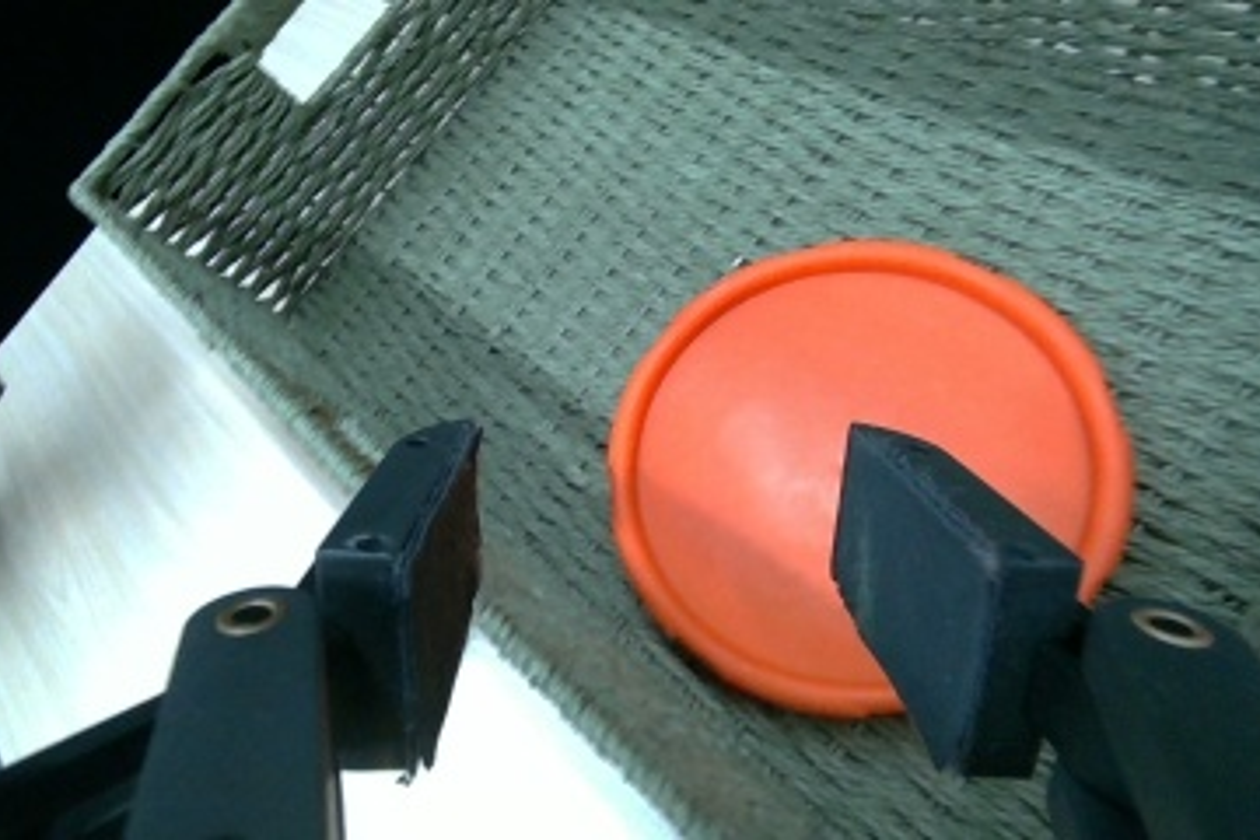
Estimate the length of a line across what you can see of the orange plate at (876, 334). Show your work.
Actual span ≈ 14.8 cm
Opposite edges: (643, 593), (1078, 338)
Apparent span = √((1078 − 643)² + (593 − 338)²) = 504 px
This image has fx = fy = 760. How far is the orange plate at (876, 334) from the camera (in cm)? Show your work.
Depth = focal length × actual span / apparent span = 760 × 14.8 / 504 = 22.3 cm
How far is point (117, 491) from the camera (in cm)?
41.1
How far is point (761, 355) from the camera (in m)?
0.255
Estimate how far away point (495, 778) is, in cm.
26.7
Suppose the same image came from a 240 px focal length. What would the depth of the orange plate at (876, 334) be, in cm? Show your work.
Depth = focal length × actual span / apparent span = 240 × 14.8 / 504 = 7.0 cm
